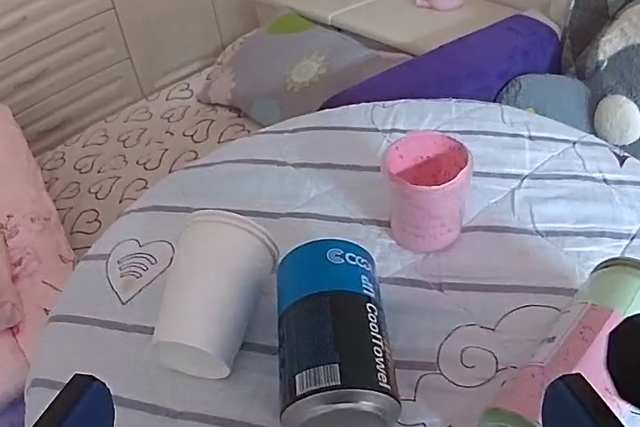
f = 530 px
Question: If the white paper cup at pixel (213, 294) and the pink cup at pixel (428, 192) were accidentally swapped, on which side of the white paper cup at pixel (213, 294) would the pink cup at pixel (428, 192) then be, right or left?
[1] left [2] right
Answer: 1

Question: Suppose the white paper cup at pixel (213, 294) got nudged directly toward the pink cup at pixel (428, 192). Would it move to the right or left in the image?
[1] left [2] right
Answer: 2

